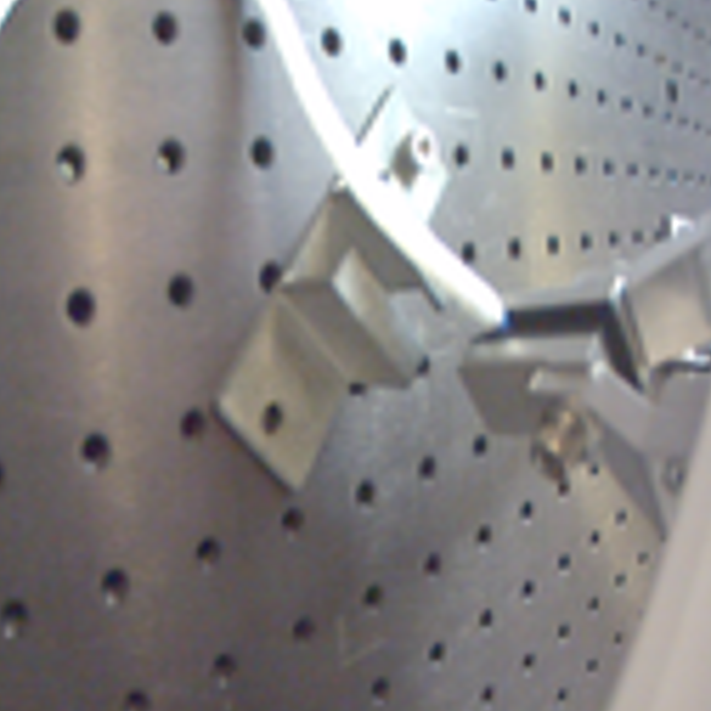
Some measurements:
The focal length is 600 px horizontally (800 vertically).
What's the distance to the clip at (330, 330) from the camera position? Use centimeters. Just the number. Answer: 14.8
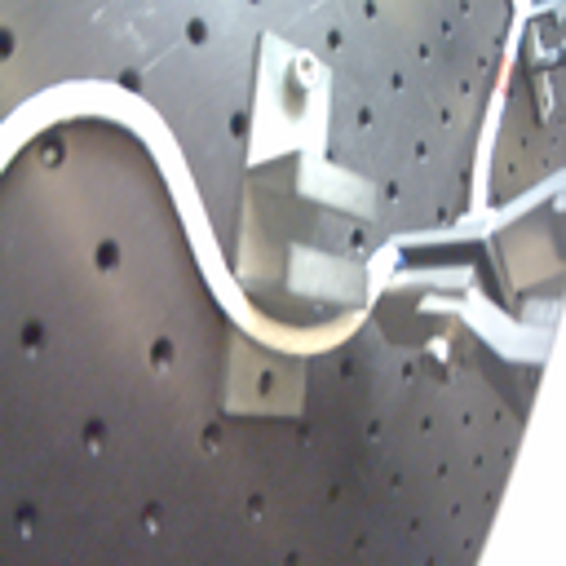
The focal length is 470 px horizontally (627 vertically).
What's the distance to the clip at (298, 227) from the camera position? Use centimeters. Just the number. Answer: 14.2
